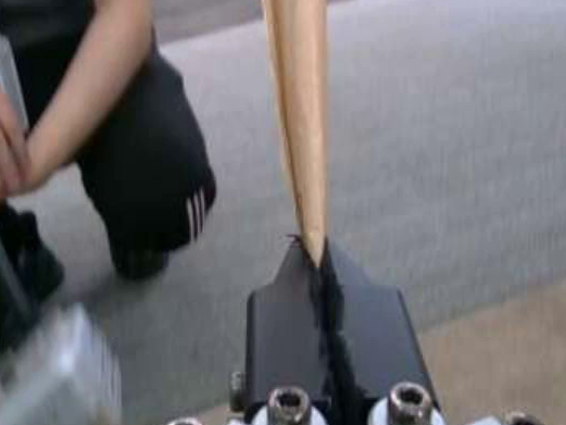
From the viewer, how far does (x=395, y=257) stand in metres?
0.95

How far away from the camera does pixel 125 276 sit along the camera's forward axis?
3.506 feet

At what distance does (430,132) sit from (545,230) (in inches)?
18.05

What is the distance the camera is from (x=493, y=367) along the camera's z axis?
0.70 metres

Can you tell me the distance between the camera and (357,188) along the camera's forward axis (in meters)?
1.17

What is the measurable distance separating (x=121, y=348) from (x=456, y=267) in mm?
590

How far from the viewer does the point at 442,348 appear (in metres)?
0.74

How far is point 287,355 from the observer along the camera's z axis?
0.10 m

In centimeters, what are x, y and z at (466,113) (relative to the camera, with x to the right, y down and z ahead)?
(48.3, -19.4, 140.7)

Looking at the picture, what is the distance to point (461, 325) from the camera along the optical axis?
2.542 feet

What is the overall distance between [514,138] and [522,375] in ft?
2.22

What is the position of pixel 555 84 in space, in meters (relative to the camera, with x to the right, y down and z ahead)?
(0.745, -0.261, 1.464)

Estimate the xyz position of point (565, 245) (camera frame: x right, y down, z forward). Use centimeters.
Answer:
(48.0, 4.3, 89.4)

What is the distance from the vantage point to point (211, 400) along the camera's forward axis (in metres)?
0.76

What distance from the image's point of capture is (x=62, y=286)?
106.8 cm
